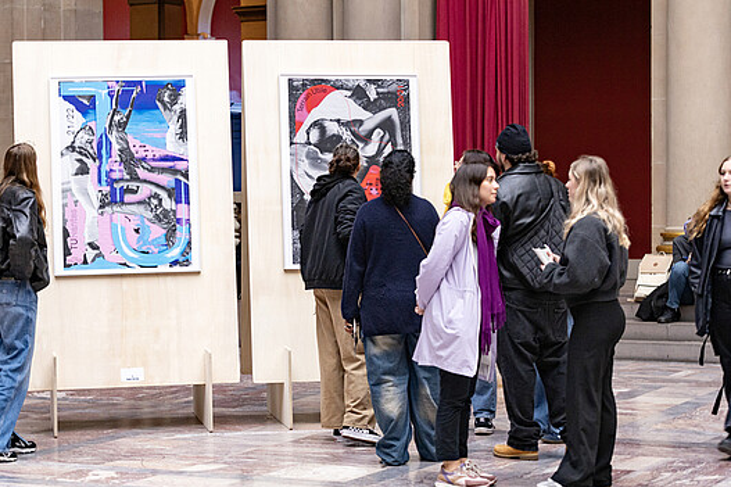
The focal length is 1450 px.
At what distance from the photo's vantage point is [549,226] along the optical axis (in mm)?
8243

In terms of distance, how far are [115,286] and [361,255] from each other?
7.52ft

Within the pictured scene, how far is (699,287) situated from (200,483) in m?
3.03

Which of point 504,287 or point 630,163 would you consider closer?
point 504,287

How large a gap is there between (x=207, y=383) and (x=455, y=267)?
2.73m

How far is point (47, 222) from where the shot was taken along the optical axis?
9402 mm

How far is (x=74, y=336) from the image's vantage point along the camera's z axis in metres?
9.39

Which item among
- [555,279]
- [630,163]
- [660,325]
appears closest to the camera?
[555,279]

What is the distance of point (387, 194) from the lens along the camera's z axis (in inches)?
308

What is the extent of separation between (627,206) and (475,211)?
12813mm

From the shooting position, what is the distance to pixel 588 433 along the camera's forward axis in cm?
708

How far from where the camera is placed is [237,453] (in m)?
8.47

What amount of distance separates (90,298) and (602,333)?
3776 millimetres

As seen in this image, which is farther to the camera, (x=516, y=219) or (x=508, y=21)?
(x=508, y=21)

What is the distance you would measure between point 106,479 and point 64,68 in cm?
297

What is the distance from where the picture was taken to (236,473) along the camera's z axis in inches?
306

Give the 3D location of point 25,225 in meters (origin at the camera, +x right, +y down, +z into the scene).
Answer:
(-1.92, -0.10, 8.18)

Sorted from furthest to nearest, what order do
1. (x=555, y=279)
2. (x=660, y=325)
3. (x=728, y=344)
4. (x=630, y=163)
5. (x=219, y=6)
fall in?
1. (x=219, y=6)
2. (x=630, y=163)
3. (x=660, y=325)
4. (x=728, y=344)
5. (x=555, y=279)

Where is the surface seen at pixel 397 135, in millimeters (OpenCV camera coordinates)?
(211, -715, 9612)

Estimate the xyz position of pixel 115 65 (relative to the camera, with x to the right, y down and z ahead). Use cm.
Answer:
(-162, -115, 941)

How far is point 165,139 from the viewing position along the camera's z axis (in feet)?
31.0

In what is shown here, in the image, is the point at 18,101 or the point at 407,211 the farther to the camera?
the point at 18,101

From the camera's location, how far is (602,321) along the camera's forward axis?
23.1 ft
